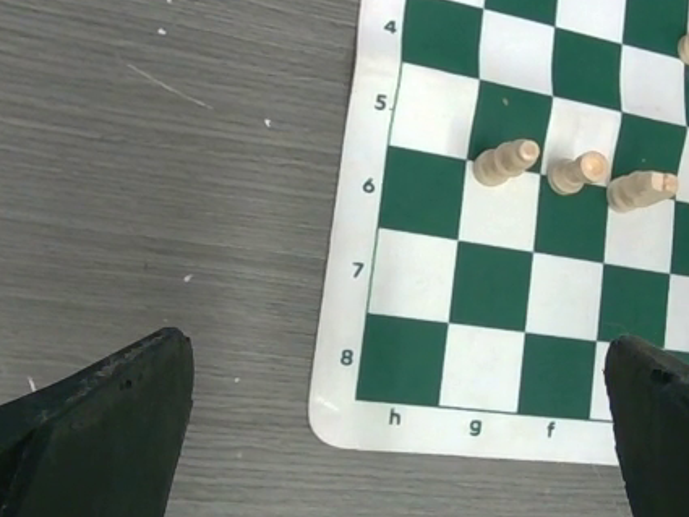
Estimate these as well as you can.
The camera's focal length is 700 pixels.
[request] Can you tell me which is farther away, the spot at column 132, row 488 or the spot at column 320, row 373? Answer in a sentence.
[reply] The spot at column 320, row 373 is the farther one.
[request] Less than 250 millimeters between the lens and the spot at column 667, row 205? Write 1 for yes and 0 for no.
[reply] 0
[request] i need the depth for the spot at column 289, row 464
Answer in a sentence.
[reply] It's roughly 288 millimeters from the lens.
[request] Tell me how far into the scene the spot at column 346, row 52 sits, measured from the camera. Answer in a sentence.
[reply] The camera is 308 millimeters from the spot at column 346, row 52.
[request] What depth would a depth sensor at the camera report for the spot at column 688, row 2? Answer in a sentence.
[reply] Its depth is about 343 millimeters.
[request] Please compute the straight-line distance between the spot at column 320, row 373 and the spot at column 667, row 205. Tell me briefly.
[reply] About 187 millimeters.
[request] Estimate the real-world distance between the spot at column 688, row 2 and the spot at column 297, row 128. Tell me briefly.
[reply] About 214 millimeters.
